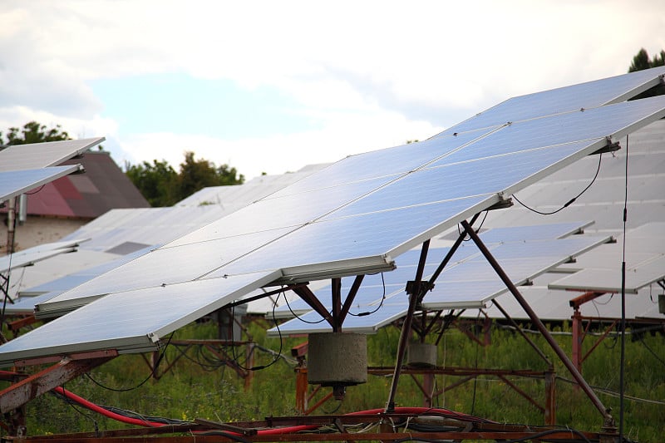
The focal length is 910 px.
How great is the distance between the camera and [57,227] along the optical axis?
173ft

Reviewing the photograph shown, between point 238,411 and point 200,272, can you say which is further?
point 238,411

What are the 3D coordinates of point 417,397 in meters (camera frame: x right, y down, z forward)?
(1.77, 3.66, 18.83)

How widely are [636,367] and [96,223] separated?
32.5 metres

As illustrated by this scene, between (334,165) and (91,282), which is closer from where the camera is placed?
(91,282)

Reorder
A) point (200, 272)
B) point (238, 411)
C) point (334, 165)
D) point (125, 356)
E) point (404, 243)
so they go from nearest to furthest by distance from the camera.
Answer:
point (404, 243) → point (200, 272) → point (334, 165) → point (238, 411) → point (125, 356)

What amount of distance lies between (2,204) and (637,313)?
14067mm

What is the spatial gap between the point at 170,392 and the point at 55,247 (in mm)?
7726

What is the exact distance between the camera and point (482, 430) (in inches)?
324

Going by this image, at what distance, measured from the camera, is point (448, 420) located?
838 centimetres

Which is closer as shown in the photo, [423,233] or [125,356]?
[423,233]

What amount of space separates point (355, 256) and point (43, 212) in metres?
48.2

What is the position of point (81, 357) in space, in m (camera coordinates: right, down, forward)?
(-1.92, 1.04, 6.91)

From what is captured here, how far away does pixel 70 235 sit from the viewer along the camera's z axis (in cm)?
4444

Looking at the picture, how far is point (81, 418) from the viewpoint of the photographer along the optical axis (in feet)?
50.3

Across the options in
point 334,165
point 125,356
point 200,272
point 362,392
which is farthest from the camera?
point 125,356

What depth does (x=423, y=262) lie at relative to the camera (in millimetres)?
8203

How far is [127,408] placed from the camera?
1736 centimetres

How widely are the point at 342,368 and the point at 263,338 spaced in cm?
1812

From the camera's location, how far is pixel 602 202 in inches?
1121

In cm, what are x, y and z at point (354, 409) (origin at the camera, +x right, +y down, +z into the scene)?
(45, 386, 1861)

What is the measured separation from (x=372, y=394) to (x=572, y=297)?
6164 millimetres

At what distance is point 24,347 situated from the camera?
730cm
